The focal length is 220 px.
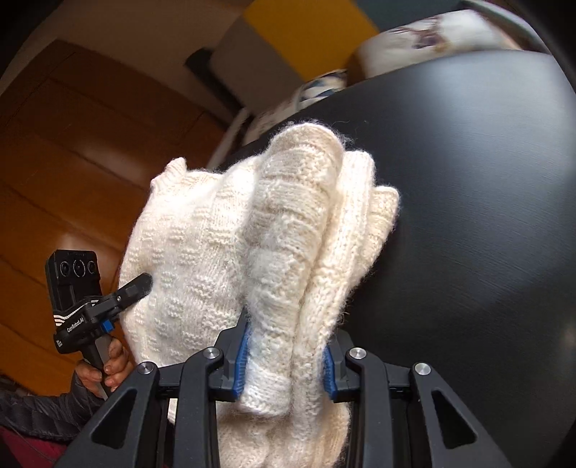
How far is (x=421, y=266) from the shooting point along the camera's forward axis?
0.402 ft

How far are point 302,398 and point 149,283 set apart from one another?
0.163 m

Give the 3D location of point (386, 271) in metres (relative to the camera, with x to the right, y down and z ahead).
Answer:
(0.071, 0.016, 0.141)

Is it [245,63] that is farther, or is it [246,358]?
[245,63]

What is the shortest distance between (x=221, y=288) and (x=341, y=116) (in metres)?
0.278

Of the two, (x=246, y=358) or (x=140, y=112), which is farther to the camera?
(x=140, y=112)

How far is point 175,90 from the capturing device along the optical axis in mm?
1142

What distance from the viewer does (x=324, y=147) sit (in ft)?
0.323

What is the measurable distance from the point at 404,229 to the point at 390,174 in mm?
59

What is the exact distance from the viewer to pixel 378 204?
12.2cm

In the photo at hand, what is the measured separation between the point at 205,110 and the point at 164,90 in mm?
366

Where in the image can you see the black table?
(486,180)

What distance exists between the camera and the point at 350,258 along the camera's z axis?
97 mm

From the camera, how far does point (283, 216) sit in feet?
0.316

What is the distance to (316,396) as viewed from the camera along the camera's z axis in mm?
83

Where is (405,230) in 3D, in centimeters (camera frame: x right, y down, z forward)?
(8.7, -1.3, 14.2)

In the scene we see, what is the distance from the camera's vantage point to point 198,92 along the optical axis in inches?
43.93

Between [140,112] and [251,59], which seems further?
[140,112]
